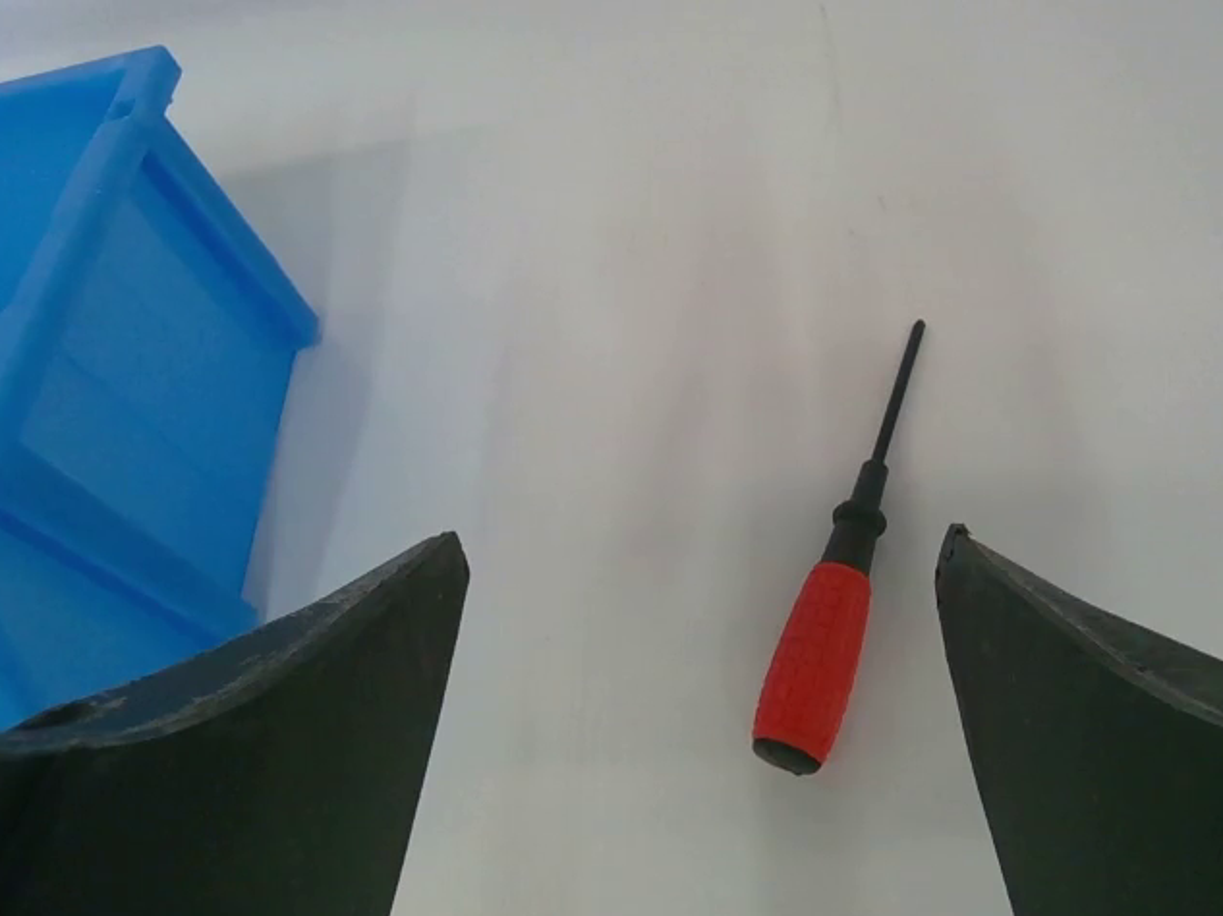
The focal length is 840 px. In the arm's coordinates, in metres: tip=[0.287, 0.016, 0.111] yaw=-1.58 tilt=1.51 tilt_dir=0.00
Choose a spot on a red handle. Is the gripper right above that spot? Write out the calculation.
Red handle: pixel (818, 667)
Where the gripper would land: (756, 710)
Error right in the image ≈ 0.017 m
Error up in the image ≈ 0.010 m
Image right, in the arm's axes = (cos(yaw), sin(yaw)) = (cos(-1.58), sin(-1.58)) = (-0.009, -1.000)
Image up, in the arm's axes = (-sin(yaw), cos(yaw)) = (1.000, -0.009)
Move = error right · image right + error up · image up = 0.017 · (-0.009, -1.000) + 0.010 · (1.000, -0.009) = (0.010, -0.017) m
New position = tip + move = (0.287, 0.016) + (0.010, -0.017) = (0.297, -0.001) m
Length of the move = √(0.010² + (-0.017)²) = 0.01972 m
Lined up (within 0.02 m)? 0.01972 < 0.02, so yes
